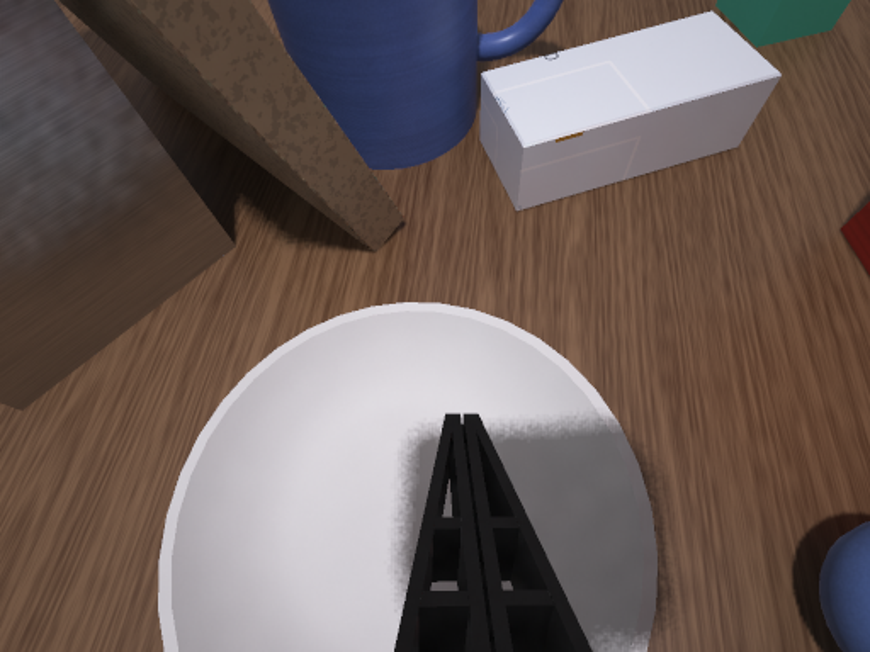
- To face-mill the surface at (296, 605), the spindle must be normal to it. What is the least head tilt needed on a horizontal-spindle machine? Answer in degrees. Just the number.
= 78
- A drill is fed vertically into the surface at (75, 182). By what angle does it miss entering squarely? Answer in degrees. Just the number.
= 90
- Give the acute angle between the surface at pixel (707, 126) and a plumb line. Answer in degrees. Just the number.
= 0
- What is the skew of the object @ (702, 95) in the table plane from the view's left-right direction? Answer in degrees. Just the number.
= 17
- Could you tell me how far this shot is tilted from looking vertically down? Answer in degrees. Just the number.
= 28
